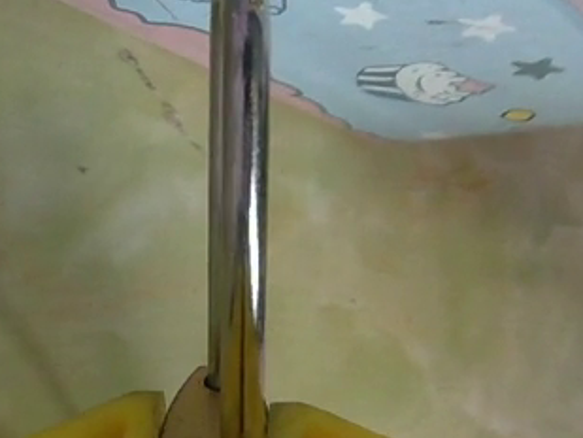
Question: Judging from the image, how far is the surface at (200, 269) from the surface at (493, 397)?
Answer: 95 mm.

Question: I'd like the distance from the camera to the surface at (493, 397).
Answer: 185 mm.

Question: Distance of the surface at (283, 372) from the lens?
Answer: 135 mm.

